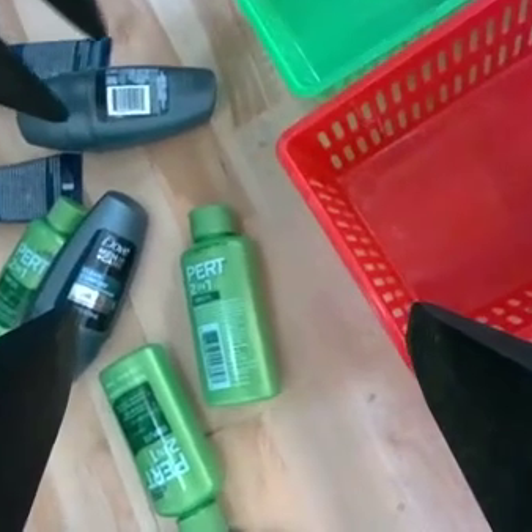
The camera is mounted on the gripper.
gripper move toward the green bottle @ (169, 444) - 0.029 meters left, then 0.121 meters down, then 0.103 meters forward
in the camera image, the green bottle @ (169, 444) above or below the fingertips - below
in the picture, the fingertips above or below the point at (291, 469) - above
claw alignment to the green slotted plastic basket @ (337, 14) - 0.058 meters right, then 0.075 meters up
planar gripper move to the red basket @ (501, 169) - 0.123 meters right, then 0.007 meters up
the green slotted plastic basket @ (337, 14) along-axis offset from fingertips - 0.198 meters
